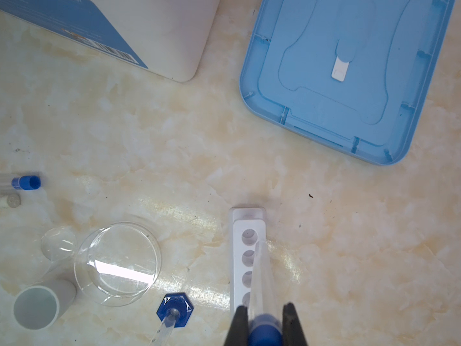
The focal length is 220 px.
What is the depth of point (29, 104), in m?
0.26
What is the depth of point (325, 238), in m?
0.30
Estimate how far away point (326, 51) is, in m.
0.29
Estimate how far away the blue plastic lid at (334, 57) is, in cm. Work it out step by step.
Real span ≈ 25.0 cm
Opposite edges: (252, 33), (428, 86)
Span in the image = √((428 - 252)² + (86 - 33)²) = 184 px
Distance from the camera = focal length · real span / span in the image = 220 · 25.0 / 184 = 29.9 cm
